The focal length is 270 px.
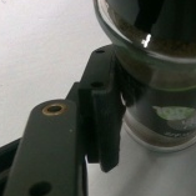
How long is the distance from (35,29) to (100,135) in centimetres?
11.4

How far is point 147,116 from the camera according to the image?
8.2cm

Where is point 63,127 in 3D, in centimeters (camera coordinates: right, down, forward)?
(-0.7, 0.6, 5.7)

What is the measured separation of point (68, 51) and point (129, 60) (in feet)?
0.315

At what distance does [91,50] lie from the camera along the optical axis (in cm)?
15.2

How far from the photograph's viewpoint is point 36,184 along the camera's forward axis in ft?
0.146

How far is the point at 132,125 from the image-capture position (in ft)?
0.330

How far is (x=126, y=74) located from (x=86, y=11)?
10.5 cm

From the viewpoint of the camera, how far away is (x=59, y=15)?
0.546 feet

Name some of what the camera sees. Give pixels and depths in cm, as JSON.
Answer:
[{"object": "jar", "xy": [182, 61], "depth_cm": 4.9}]

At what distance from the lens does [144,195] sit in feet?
0.377

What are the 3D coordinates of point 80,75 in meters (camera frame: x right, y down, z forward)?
(-0.008, -0.012, 0.147)

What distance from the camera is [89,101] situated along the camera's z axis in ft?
0.222

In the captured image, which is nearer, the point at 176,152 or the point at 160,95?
the point at 160,95

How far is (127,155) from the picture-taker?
0.124 meters

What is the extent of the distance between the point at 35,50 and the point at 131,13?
0.383ft

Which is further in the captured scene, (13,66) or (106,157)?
(13,66)
